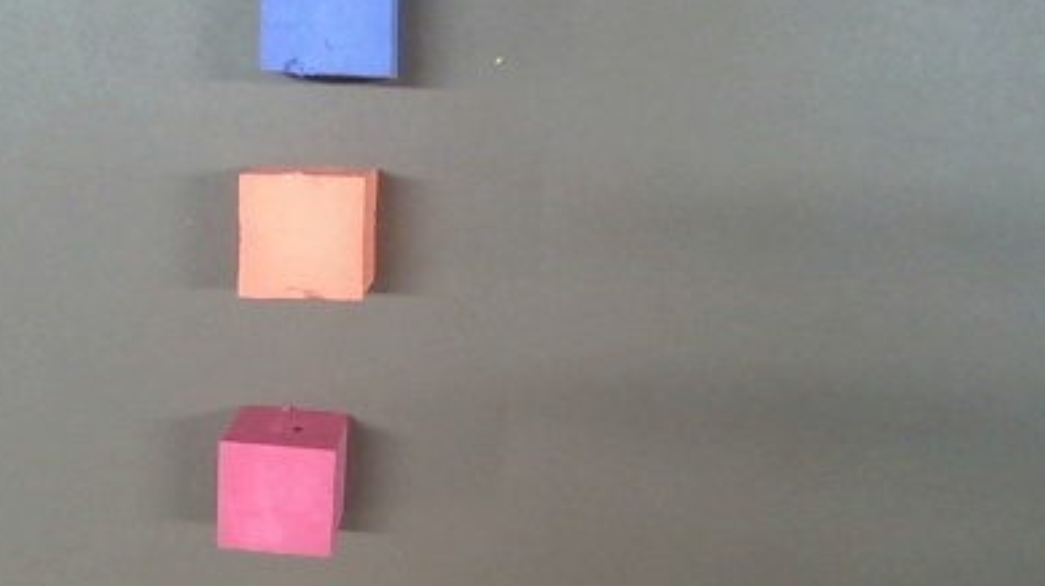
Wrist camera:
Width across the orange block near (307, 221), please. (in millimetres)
About 65 mm
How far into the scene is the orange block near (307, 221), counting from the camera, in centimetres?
About 50.0 cm
